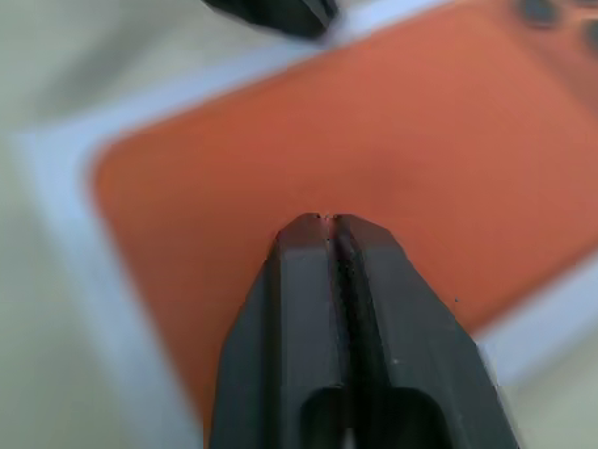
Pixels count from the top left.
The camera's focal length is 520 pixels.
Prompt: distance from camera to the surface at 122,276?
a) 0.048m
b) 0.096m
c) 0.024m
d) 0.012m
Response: b

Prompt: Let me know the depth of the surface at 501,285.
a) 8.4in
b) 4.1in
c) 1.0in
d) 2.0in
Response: b

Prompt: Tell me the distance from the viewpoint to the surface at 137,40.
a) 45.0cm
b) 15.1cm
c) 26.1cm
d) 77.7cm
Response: b

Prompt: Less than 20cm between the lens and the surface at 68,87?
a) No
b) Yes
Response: b

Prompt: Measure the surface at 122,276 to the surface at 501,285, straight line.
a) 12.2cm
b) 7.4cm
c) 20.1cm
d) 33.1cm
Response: b

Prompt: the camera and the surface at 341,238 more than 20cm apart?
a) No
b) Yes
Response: a

